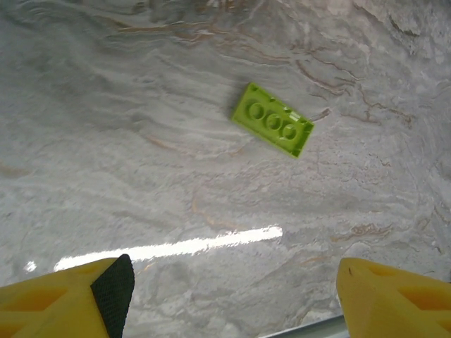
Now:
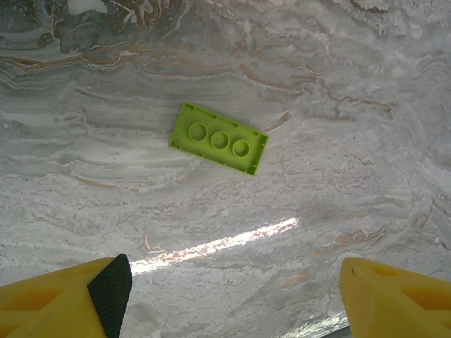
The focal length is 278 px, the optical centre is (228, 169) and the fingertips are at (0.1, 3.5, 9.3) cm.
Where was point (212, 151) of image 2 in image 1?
[265, 131]
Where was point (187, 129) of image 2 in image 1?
[248, 107]
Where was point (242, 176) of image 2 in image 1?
[284, 158]
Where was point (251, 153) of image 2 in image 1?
[297, 138]
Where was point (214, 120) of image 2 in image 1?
[272, 103]
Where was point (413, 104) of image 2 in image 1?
[429, 119]
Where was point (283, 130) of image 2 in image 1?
[322, 123]
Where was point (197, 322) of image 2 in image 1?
[225, 288]
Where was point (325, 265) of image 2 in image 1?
[339, 251]
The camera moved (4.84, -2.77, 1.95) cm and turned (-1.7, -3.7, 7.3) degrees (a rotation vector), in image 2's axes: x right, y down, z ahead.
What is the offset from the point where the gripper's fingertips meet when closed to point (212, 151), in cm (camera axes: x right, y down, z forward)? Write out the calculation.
In image 1: (265, 131)
Lens distortion: small
With the camera's turn undone = (265, 131) rotated by (1.7, 3.7, -7.3) degrees = (278, 117)
Disparity in x = 278 - 212 = 66 px
Pixels from centre = 278 - 228 = 50 px
Depth = (focal length * move right - pixels from centre * move ahead) / disparity = (278 * 4.84 - 50 * 1.95) / 66 = (1345.52 - 97.5) / 66 = 1248.02 / 66 = 18.9 cm
Right of the camera = (x - centre x) * depth / focal length = (212 - 228) * 18.9 / 278 = -1.1 cm
Down from the camera = (y - centre y) * depth / focal length = (151 - 169) * 18.9 / 278 = -1.2 cm
Offset = (right, down, depth) - fingertips = (-1.1, -1.2, 18.9) - (0.1, 3.5, 9.3) = (-1.2, -4.7, 9.6) cm
Is that point where the fingertips would close? no
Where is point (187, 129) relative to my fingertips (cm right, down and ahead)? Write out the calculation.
In image 1: (248, 107)
Lens distortion: small
With the camera's turn undone = (248, 107) rotated by (1.7, 3.7, -7.3) degrees = (258, 95)
Disparity in x = 258 - 187 = 71 px
Pixels from centre = 258 - 228 = 30 px
Depth = (focal length * move right - pixels from centre * move ahead) / disparity = (278 * 4.84 - 30 * 1.95) / 71 = (1345.52 - 58.5) / 71 = 1287.02 / 71 = 18.1 cm
Right of the camera = (x - centre x) * depth / focal length = (187 - 228) * 18.1 / 278 = -2.7 cm
Down from the camera = (y - centre y) * depth / focal length = (129 - 169) * 18.1 / 278 = -2.6 cm
Offset = (right, down, depth) - fingertips = (-2.7, -2.6, 18.1) - (0.1, 3.5, 9.3) = (-2.8, -6.1, 8.8) cm
Is that point where the fingertips would close? no
